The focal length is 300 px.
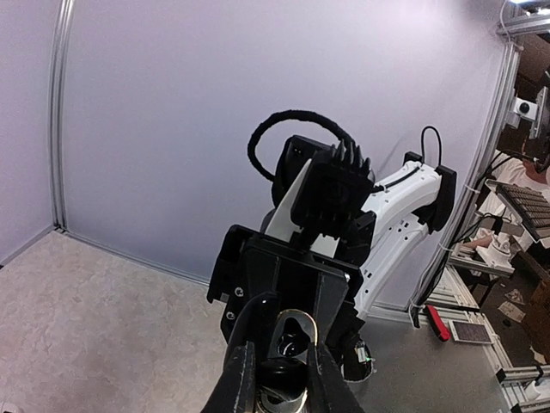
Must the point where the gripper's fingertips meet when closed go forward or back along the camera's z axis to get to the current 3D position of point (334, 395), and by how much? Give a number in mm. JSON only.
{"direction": "back", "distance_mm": 32}

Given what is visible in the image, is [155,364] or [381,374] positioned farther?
[381,374]

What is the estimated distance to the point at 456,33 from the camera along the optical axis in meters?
0.475

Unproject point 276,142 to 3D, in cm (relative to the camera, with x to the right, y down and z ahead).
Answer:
(0.1, -13.1, 60.9)

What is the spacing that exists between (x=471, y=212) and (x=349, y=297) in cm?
54.7

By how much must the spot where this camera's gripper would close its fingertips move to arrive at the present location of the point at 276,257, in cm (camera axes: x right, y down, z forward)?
(-0.1, -2.0, 8.6)

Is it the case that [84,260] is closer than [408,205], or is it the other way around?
[408,205]

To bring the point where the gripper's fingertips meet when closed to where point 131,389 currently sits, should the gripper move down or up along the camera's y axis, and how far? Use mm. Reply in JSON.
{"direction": "down", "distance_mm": 242}

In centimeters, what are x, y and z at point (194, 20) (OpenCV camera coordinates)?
(-16.7, -38.3, 52.8)

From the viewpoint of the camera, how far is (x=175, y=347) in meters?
0.495

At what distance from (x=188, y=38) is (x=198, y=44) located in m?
0.028

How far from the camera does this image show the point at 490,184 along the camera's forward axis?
528 millimetres

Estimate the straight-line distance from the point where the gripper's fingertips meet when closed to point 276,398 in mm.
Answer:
15

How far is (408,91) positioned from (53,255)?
88.6 centimetres

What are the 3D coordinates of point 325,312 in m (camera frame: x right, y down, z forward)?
(0.027, 0.058, 0.158)

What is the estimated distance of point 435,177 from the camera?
40.3cm

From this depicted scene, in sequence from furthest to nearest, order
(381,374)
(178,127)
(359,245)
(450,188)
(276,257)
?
(178,127), (381,374), (450,188), (359,245), (276,257)

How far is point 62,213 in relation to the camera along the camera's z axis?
29.07 inches

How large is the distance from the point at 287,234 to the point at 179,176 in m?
0.510

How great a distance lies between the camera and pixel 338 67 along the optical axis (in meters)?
0.539

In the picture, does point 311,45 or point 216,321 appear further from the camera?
point 216,321

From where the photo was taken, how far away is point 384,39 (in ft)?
1.657

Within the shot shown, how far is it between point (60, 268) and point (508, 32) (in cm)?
111.2

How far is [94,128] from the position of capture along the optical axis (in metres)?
0.639

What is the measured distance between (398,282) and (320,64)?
53.8cm

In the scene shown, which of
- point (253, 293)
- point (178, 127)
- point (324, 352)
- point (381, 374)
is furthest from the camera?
point (178, 127)

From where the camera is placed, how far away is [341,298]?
17.1 centimetres
